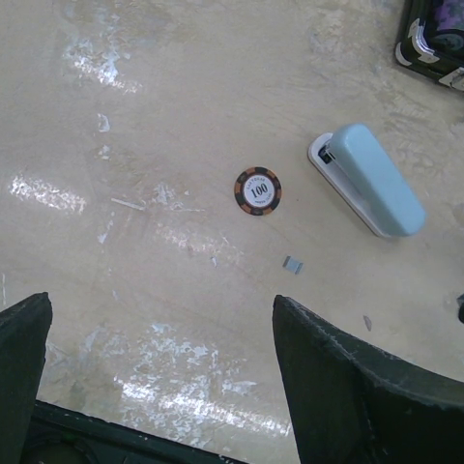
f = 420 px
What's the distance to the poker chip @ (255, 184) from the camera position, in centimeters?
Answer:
About 33.9 centimeters
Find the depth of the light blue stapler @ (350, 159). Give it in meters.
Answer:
About 0.307 meters
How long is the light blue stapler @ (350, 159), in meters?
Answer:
About 0.104 meters
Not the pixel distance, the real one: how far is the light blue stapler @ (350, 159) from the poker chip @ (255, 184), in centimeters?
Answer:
About 7.4 centimeters
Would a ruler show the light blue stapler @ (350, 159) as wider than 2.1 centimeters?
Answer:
Yes
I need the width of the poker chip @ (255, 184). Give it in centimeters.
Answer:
About 3.9 centimeters
